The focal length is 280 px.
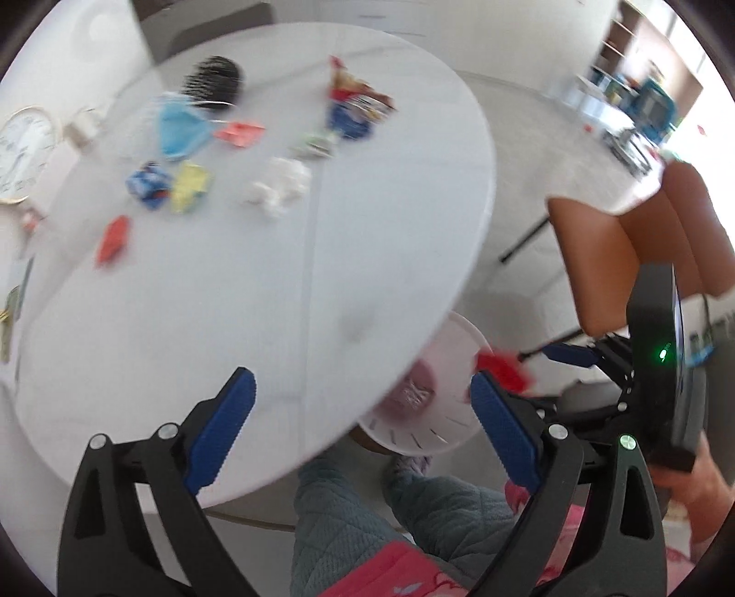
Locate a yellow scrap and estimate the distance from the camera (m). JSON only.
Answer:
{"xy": [190, 188], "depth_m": 0.270}

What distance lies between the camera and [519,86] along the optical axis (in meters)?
1.696

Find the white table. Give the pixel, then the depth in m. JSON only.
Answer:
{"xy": [257, 285], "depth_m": 0.249}

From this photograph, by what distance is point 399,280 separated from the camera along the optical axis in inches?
9.85

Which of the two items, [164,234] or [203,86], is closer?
[164,234]

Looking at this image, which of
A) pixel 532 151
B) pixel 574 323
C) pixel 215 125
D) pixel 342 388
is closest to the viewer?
pixel 342 388

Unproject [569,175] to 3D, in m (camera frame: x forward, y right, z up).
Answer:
(1.365, 1.372, 0.819)

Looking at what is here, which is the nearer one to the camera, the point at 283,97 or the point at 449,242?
the point at 449,242

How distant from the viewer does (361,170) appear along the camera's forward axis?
0.296 metres

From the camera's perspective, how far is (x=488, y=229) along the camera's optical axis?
1.165 metres

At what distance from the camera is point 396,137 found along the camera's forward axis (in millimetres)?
318

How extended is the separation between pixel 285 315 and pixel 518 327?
1053mm

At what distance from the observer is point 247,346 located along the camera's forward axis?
0.753ft

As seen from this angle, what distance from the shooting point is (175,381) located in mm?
216

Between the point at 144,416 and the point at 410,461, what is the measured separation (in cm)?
84.4

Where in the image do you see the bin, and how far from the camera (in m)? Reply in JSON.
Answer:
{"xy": [453, 432], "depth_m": 0.449}

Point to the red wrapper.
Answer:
(500, 367)

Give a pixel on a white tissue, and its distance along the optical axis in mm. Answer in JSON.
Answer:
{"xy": [278, 185], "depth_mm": 257}

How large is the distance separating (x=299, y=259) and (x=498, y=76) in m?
2.654

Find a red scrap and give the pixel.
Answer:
[112, 239]

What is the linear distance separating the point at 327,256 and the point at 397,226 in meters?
0.075

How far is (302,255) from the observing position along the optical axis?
25.9 cm

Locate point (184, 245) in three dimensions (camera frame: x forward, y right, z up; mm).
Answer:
(265, -197, 59)
